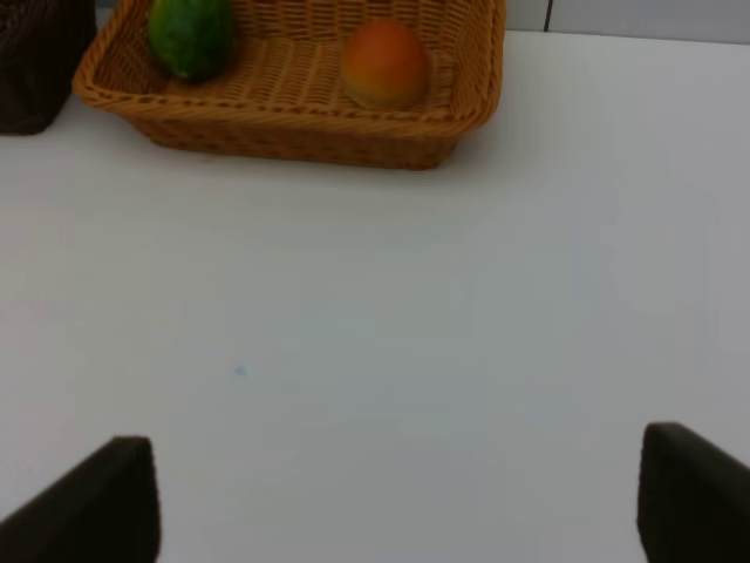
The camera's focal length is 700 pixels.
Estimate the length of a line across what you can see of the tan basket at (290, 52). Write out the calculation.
Real size ≈ 29.0 cm
Opposite edges: (74, 84), (499, 84)
Apparent size = 499 - 74 = 425 px
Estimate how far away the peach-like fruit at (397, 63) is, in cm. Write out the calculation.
Real size ≈ 6.8 cm
Opposite edges: (341, 63), (429, 63)
Apparent size = 429 - 341 = 88 px
Depth = focal length · real size / apparent size = 700 · 6.8 / 88 = 54.1 cm
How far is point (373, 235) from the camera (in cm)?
48.6
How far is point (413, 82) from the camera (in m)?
0.535
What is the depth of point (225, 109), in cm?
46.8
